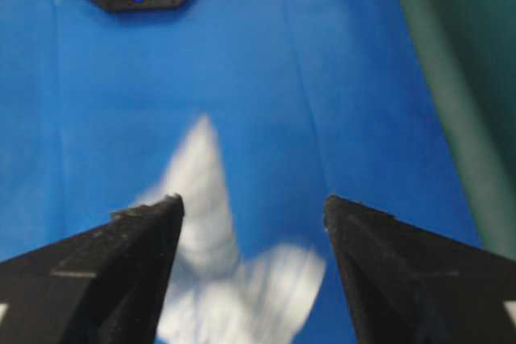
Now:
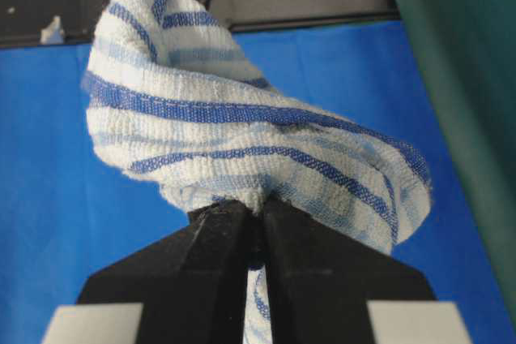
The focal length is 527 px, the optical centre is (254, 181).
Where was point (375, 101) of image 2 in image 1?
[359, 52]
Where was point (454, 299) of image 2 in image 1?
hidden
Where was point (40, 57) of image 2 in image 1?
[16, 1]
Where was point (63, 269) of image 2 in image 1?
[39, 213]
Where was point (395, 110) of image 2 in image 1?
[380, 61]
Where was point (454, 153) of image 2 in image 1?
[437, 104]
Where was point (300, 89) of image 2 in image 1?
[283, 39]
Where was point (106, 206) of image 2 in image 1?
[83, 151]
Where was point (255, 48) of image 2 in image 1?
out of view
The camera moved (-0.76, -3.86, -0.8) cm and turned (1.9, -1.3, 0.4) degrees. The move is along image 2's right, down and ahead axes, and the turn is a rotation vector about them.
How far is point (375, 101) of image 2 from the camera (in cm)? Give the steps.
In image 1: (359, 52)
Lens distortion: small
Corrected for the turn = (359, 52) rotated by (-1.9, 1.3, -0.4) degrees = (370, 69)
Shift in y = 69 − 101 = -32 px
Pixels from centre = 69 − 181 = -112 px
Depth = (focal length × move down − pixels from centre × move ahead) / shift = (527 × (-3.86) − (-112) × (-0.8)) / (-32) = (-2034.22 − 89.6) / (-32) = -2123.82 / (-32) = 66.4 cm
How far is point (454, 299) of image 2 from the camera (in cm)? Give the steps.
In image 1: hidden, so can't triangulate
Depth ≈ 55.9 cm
